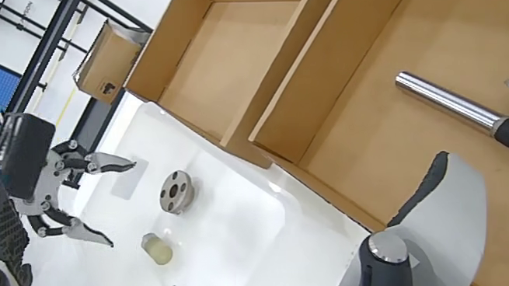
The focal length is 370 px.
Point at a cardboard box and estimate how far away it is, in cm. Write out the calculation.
Location: (109, 60)
Opposite edges: (90, 95), (126, 28)
Size in pixels = sqrt((126 - 90)^2 + (95 - 28)^2) = 76 px
Physical size: about 29.2 cm
Depth = focal length * physical size / size in pixels = 370 * 29.2 / 76 = 142.2 cm
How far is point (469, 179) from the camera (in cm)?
8.3
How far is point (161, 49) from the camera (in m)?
0.610
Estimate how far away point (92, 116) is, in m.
1.521
